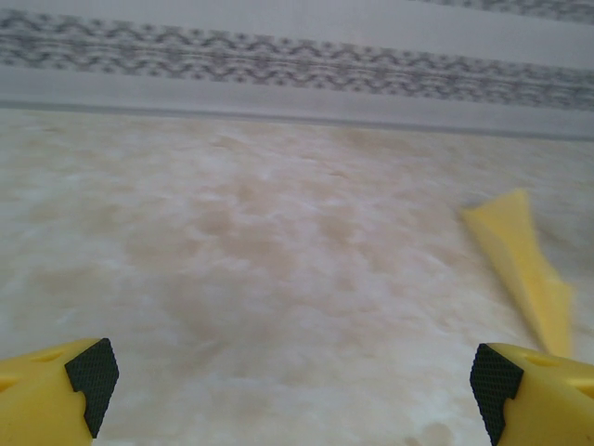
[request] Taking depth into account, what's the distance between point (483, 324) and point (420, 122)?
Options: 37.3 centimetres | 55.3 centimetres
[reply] 37.3 centimetres
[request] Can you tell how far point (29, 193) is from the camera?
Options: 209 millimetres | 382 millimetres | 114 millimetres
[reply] 382 millimetres
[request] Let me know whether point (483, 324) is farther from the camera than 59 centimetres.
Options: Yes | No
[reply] No
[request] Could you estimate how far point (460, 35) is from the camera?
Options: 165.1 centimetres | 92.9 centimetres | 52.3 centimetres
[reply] 52.3 centimetres
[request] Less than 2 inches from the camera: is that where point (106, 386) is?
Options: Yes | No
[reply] No
